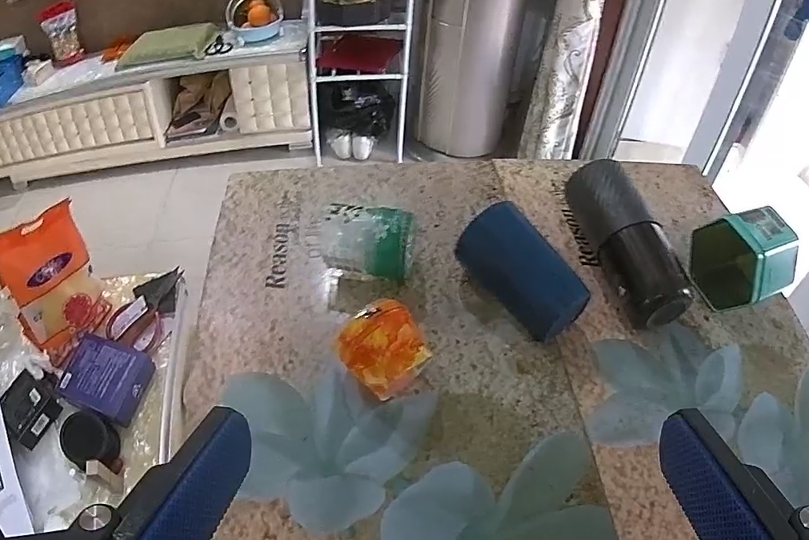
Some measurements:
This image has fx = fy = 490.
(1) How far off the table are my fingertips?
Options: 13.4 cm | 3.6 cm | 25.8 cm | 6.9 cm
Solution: 25.8 cm
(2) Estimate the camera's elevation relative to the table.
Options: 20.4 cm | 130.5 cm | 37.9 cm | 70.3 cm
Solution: 37.9 cm
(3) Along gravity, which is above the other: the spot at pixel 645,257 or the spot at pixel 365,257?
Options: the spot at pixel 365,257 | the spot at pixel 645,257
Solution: the spot at pixel 645,257
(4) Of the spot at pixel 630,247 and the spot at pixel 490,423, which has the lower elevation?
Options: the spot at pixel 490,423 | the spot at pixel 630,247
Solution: the spot at pixel 490,423
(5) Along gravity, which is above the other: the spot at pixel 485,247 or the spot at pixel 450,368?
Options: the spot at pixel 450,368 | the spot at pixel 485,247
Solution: the spot at pixel 485,247
